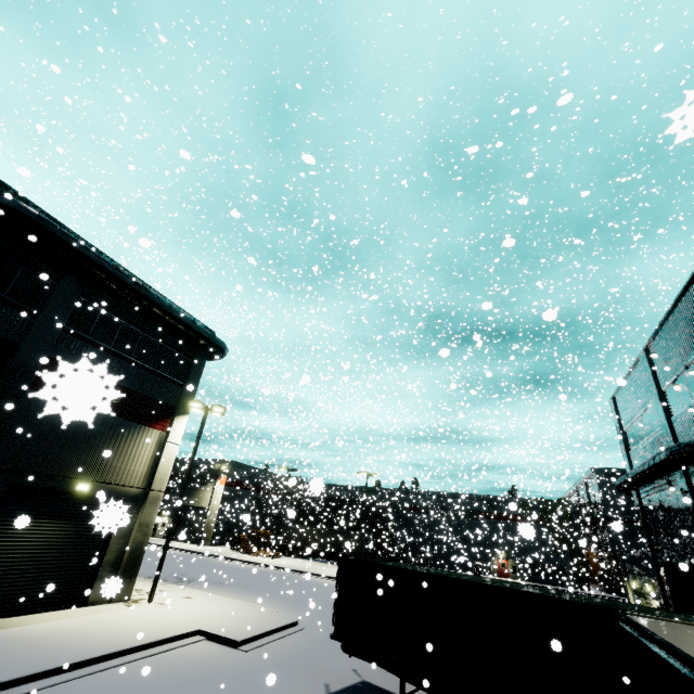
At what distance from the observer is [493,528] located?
5253 cm

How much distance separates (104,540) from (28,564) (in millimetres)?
2934

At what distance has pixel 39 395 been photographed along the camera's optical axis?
497 mm

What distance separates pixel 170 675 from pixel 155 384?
12889 millimetres

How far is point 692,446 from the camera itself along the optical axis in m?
14.8

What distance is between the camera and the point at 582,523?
2247 inches

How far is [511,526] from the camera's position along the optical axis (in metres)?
51.8

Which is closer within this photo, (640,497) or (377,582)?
(377,582)

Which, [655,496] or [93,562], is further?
[655,496]

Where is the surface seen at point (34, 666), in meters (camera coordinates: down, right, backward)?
(8.78, -8.60, -9.54)

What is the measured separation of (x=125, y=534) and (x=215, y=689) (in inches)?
392

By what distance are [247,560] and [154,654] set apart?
27.6 m

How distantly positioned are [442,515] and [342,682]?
49967mm

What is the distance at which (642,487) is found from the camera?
22328 millimetres

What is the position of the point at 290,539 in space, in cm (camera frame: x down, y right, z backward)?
(2676, -792, -4825)

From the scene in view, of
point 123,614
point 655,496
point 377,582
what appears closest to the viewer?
point 377,582

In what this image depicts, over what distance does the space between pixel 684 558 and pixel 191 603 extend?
25197mm

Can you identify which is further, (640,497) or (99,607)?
(640,497)

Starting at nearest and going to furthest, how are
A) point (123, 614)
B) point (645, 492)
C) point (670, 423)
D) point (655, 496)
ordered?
1. point (123, 614)
2. point (670, 423)
3. point (655, 496)
4. point (645, 492)

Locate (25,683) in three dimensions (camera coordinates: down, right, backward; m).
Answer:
(8.73, -8.34, -9.00)

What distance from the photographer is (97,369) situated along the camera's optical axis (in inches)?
21.7

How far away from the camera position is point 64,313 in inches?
603

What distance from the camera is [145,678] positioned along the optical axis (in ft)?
33.5
